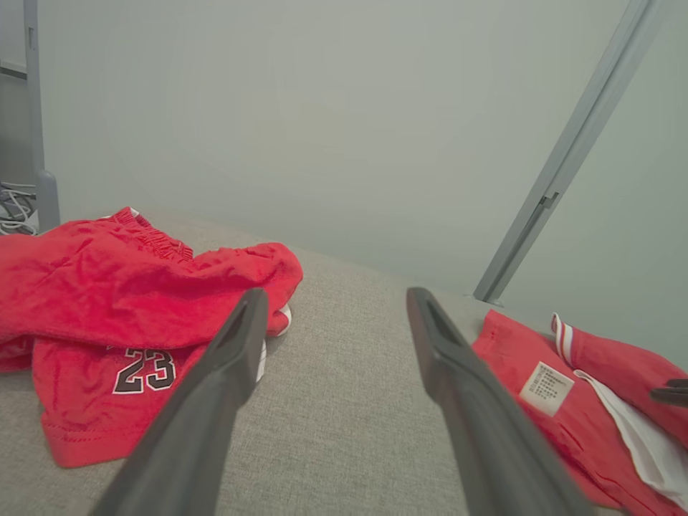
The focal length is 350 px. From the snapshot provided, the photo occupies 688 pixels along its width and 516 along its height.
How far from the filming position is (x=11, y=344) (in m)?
0.184

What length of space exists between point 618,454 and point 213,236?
16.61 inches

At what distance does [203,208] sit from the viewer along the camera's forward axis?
719 millimetres

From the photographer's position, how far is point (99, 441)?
174 mm

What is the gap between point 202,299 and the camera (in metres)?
0.245

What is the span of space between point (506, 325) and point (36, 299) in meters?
0.388

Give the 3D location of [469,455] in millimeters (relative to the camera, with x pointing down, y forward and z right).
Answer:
(36, 66, 23)

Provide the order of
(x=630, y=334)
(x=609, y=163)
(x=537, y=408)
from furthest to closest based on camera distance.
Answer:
(x=630, y=334) > (x=609, y=163) > (x=537, y=408)

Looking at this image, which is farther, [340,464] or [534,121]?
[534,121]

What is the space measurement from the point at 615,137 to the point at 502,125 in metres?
0.213

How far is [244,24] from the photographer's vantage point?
0.561 m

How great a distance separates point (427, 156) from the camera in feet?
2.136

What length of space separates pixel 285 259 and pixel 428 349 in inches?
8.33

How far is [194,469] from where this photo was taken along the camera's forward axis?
61 mm

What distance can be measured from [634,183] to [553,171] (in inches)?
6.32

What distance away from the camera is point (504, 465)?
2.33 inches

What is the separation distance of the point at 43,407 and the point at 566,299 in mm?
887

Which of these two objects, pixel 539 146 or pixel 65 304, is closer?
pixel 65 304

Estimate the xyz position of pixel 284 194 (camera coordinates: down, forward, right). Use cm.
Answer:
(-12.5, 69.8, -11.7)

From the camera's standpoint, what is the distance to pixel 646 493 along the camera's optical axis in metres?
0.230

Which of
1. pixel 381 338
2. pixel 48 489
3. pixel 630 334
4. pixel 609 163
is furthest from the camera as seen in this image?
pixel 630 334

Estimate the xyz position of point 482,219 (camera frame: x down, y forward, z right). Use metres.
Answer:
(-0.076, 0.701, 0.273)
